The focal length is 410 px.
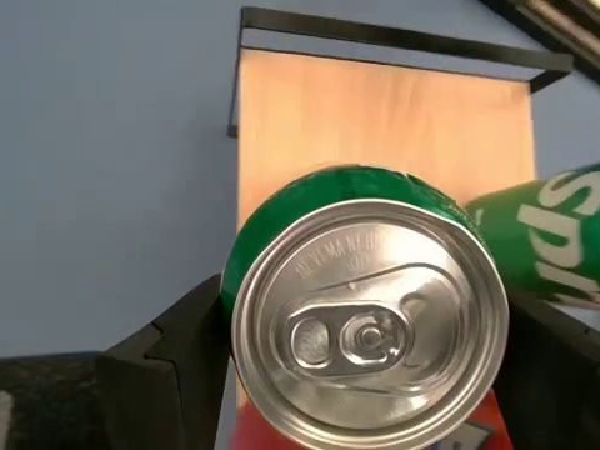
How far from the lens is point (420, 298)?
8.4 cm

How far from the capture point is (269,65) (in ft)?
0.744

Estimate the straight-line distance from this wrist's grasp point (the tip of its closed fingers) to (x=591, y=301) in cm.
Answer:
11.6

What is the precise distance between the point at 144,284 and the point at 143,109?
0.152 metres

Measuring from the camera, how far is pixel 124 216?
34.6 cm

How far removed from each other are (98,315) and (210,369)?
28.8cm

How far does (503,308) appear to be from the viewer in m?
0.083

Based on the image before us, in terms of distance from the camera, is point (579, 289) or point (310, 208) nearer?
point (310, 208)

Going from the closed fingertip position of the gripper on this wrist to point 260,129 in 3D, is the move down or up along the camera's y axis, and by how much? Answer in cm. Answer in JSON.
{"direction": "up", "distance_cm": 7.1}

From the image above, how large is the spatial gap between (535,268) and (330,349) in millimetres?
133

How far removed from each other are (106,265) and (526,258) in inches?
12.09

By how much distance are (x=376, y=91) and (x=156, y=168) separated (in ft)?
0.679

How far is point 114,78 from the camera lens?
1.171 feet

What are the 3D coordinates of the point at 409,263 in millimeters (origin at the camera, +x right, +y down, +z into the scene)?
(23, 8, 83)

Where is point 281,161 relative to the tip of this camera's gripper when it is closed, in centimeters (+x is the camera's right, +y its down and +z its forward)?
(-2.6, -5.3, 11.4)

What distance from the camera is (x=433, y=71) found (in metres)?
0.254

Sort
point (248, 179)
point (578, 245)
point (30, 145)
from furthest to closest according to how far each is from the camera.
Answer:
point (30, 145) → point (248, 179) → point (578, 245)

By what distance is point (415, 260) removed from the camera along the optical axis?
0.083m

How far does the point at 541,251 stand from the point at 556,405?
4.47 inches

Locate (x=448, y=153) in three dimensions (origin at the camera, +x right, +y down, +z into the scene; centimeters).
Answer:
(9.4, -4.5, 25.0)

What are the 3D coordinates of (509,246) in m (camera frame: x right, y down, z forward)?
(0.100, 0.010, 0.187)

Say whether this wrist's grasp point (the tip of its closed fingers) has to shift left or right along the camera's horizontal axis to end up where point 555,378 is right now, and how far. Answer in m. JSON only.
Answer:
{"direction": "right", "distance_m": 0.031}

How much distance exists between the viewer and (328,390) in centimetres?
8.6

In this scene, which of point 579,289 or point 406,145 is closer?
point 579,289

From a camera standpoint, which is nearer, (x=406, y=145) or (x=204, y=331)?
(x=204, y=331)

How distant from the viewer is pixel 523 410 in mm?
82

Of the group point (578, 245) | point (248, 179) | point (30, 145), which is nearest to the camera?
point (578, 245)
